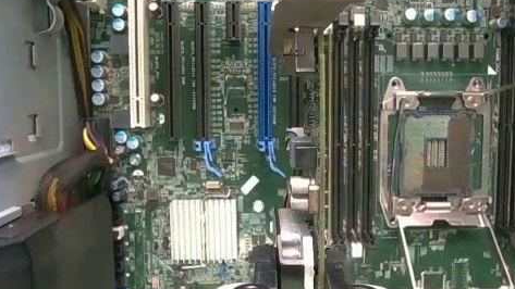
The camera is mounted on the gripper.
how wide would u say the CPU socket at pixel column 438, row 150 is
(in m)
I'd estimate 0.077 m.

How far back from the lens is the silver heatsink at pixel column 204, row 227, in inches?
Close to 11.3 in.

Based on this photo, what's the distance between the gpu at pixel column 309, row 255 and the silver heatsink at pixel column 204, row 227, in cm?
About 16.6 cm, straight-line.

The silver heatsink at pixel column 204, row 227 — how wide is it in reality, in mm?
The silver heatsink at pixel column 204, row 227: about 44 mm.

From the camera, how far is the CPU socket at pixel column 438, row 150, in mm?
It's 292 mm away.

